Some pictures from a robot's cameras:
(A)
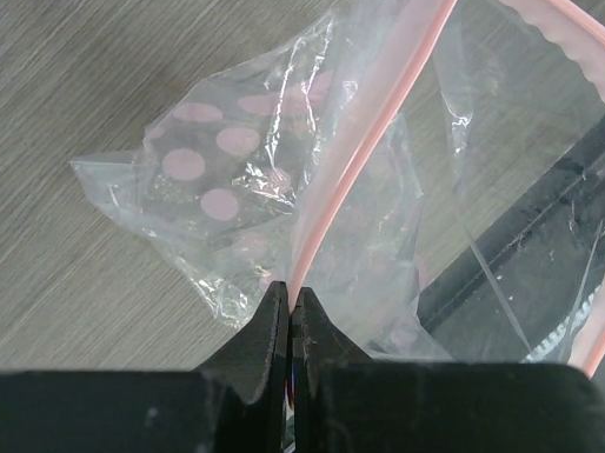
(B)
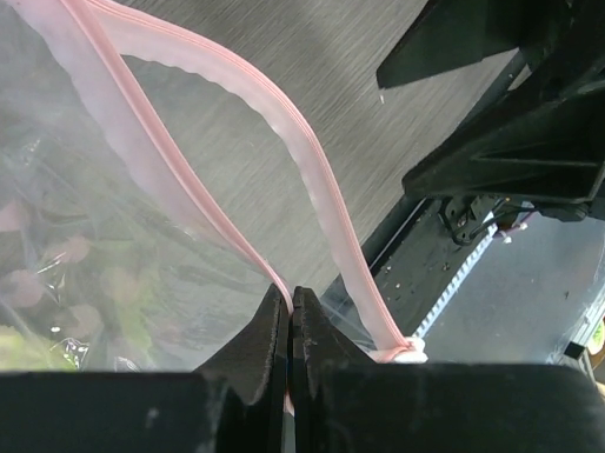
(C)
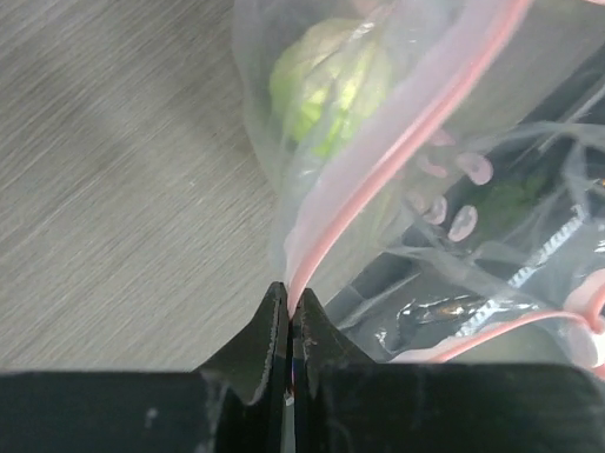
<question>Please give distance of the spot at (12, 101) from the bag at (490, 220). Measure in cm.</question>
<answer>43.4</answer>
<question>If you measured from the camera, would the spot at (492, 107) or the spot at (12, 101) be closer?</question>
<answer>spot at (12, 101)</answer>
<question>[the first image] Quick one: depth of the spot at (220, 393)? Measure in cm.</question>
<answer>3.5</answer>
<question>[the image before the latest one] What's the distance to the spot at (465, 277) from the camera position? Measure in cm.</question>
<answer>57.0</answer>
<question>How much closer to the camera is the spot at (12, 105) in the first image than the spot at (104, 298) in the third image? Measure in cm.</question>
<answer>8.7</answer>
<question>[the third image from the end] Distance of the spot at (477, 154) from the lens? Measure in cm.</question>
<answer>38.2</answer>
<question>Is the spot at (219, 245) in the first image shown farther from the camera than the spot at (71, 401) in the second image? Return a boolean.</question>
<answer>true</answer>
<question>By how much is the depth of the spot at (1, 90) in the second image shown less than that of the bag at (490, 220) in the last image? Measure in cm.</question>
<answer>22.5</answer>
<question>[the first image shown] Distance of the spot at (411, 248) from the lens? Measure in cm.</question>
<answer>38.7</answer>
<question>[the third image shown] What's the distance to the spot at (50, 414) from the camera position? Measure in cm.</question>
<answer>3.1</answer>
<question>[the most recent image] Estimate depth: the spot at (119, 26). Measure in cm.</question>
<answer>33.2</answer>
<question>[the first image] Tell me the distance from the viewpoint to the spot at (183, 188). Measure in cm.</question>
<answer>31.5</answer>
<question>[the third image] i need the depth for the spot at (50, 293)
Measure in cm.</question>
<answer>35.3</answer>
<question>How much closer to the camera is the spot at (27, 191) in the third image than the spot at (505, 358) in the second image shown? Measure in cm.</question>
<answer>35.1</answer>
